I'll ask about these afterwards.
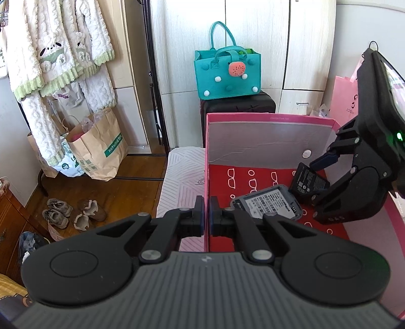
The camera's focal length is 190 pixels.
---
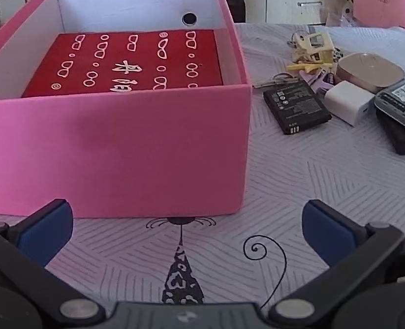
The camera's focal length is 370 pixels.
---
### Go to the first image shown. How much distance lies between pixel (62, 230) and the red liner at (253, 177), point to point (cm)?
116.6

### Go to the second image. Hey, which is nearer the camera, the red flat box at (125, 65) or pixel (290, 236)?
pixel (290, 236)

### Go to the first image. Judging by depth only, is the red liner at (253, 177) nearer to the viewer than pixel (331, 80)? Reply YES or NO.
YES

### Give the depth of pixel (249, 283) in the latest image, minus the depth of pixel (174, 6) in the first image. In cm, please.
-43.3

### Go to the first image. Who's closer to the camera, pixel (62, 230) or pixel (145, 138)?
pixel (62, 230)

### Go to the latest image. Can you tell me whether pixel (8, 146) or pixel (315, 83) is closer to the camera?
pixel (8, 146)

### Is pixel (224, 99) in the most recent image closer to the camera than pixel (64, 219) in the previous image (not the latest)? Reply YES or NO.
YES

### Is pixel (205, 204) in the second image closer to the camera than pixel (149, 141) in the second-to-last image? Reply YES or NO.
YES

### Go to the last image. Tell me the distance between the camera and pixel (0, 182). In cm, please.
24.8

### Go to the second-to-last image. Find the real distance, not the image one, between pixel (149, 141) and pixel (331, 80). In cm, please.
132.0

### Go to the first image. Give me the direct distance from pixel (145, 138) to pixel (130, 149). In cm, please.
15.6

